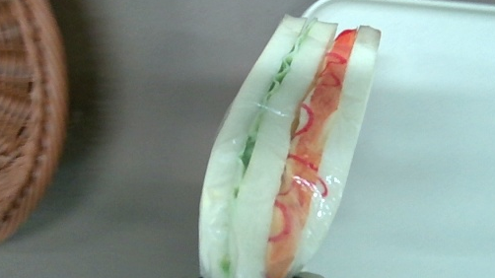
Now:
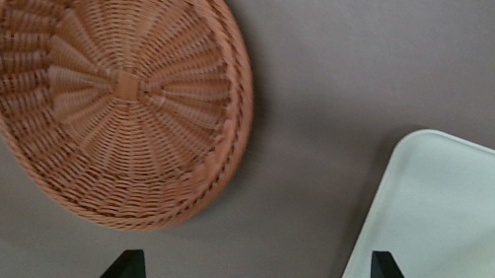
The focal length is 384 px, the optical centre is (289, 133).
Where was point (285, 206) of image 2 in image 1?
[176, 165]
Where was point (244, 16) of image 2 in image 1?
out of view
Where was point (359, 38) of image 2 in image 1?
out of view
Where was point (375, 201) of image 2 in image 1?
hidden
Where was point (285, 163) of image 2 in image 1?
[156, 104]
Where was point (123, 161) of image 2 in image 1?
out of view
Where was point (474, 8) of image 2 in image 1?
out of view
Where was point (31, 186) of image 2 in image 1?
out of view
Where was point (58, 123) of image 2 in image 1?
out of view
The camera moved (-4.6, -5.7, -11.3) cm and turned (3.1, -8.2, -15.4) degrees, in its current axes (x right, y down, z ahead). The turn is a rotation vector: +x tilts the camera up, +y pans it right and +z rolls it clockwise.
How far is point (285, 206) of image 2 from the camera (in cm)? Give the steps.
In image 1: (176, 165)
Lens distortion: small
Corrected for the turn = (176, 165) rotated by (-3.1, 8.2, 15.4) degrees = (226, 161)
Parallax in x = 226 - 285 = -59 px
Pixels from centre = 226 - 289 = -63 px
Depth = (focal length * move right - pixels from centre * move ahead) / parallax = (384 * (-4.6) - (-63) * (-11.3)) / (-59) = (-1766.4 - 711.9) / (-59) = -2478.3 / (-59) = 42.0 cm
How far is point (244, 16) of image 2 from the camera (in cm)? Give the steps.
In image 1: out of view, so can't triangulate
Depth by eye: about 38.3 cm
